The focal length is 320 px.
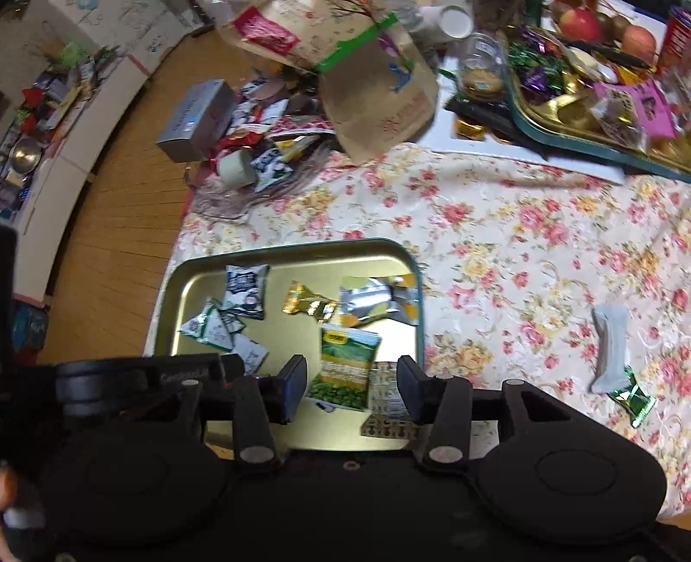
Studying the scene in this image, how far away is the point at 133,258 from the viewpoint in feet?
2.956

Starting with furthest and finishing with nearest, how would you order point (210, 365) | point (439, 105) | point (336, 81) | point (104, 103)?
1. point (104, 103)
2. point (439, 105)
3. point (336, 81)
4. point (210, 365)

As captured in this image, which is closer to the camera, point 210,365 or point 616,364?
point 210,365

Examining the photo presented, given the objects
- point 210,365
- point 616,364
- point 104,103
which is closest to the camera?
point 210,365

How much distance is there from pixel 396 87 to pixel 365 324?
0.247 meters

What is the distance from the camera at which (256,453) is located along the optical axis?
5.7 centimetres

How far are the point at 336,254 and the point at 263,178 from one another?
0.440 feet

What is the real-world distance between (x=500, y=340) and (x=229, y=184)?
344 mm

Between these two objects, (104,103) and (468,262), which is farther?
(104,103)

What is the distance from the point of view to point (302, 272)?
33.3 centimetres

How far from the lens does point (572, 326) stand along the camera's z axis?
0.240m

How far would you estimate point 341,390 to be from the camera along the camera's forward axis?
0.262 meters

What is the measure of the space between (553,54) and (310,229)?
1.171 feet

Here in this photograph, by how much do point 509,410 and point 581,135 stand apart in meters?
0.300

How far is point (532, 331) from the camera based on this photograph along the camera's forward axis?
25.1 cm

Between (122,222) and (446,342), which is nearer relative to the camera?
(446,342)

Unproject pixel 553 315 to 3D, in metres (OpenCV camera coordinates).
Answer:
(0.180, 0.028, 0.248)

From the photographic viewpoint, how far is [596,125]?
232 mm

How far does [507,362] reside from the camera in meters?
0.251

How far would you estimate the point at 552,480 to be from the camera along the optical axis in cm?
4.2

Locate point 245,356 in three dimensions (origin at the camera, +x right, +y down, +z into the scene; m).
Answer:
(-0.111, 0.073, 0.311)

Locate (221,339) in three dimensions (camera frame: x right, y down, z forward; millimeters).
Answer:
(-136, 57, 309)

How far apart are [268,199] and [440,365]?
0.253 m
